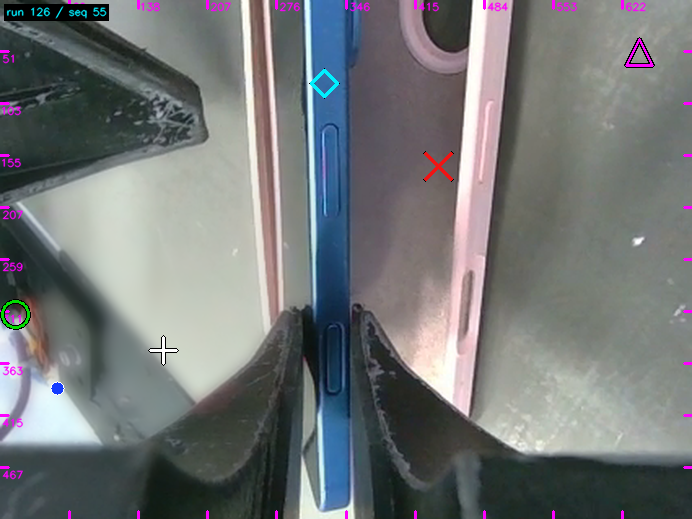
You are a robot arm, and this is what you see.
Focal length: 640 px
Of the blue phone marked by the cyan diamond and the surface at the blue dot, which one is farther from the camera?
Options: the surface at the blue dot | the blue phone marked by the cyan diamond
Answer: the surface at the blue dot
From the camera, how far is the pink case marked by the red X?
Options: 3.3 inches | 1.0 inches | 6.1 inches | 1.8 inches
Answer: 6.1 inches
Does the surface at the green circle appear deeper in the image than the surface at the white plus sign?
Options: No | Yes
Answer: Yes
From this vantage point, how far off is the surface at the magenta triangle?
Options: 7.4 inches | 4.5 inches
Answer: 4.5 inches
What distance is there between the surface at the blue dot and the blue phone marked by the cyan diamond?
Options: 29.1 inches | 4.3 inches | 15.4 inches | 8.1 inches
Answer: 15.4 inches
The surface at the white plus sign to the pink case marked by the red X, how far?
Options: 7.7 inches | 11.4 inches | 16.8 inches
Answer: 7.7 inches
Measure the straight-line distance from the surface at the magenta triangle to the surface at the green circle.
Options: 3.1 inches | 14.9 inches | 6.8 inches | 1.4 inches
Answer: 14.9 inches
